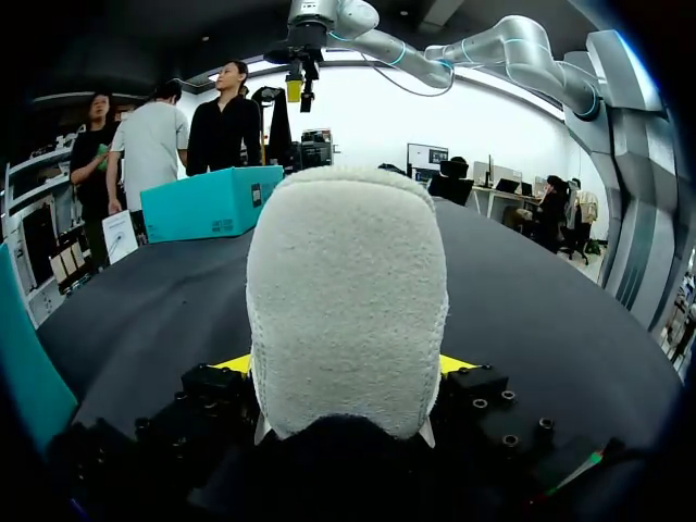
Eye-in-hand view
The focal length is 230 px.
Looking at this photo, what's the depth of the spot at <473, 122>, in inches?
99.3

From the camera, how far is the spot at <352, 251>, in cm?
6.0

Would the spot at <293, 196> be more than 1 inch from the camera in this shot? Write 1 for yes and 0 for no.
1

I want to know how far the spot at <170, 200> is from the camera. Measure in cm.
38.4

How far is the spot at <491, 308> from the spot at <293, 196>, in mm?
218

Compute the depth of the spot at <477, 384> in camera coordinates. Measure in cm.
6.1

